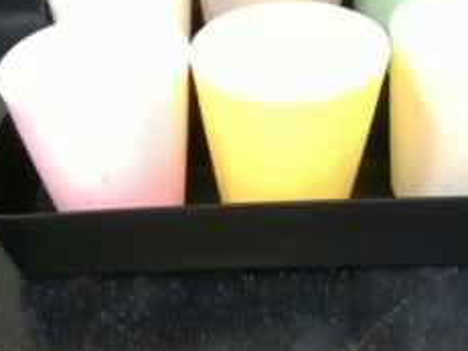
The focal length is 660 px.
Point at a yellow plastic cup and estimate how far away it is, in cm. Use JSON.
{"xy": [290, 55], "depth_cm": 27.6}
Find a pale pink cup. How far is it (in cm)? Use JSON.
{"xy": [110, 120], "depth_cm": 24.0}
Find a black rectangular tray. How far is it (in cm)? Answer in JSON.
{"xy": [375, 228], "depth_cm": 26.1}
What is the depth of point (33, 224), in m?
0.266
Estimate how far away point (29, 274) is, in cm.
29.3
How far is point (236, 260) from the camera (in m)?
0.281
